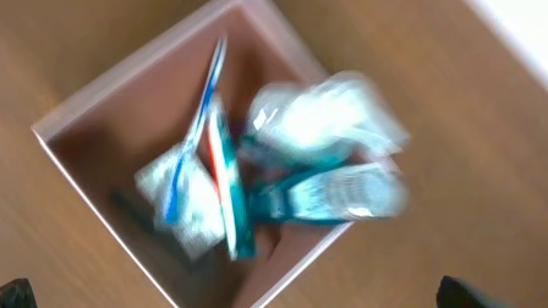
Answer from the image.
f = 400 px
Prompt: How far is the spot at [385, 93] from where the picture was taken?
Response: around 456 mm

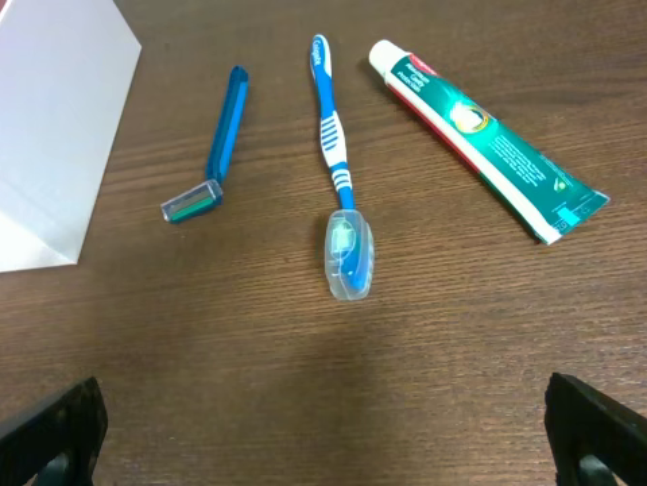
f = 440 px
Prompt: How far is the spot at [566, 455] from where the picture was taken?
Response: around 87 mm

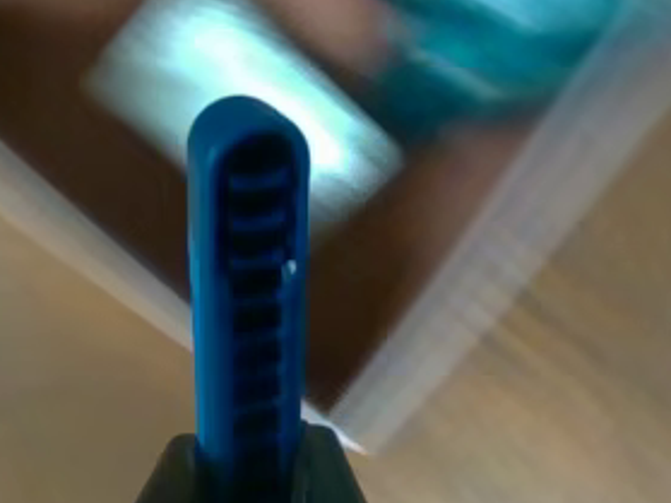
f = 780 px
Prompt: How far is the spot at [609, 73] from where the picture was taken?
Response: around 276 mm

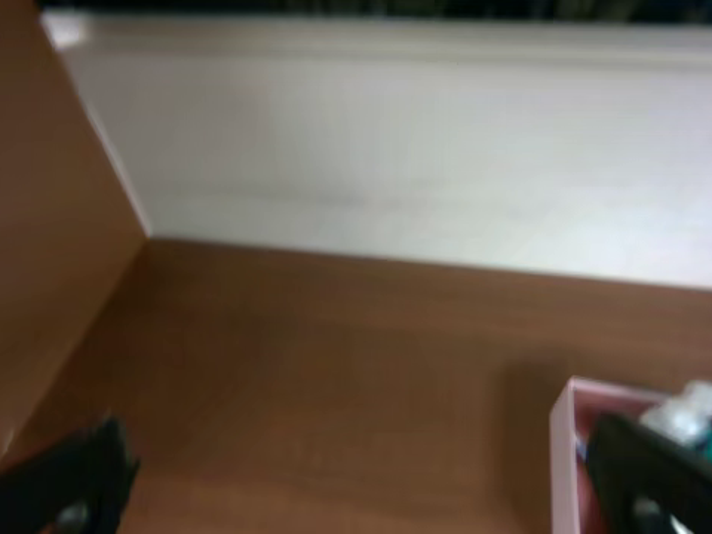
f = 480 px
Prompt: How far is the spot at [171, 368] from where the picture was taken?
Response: around 734 mm

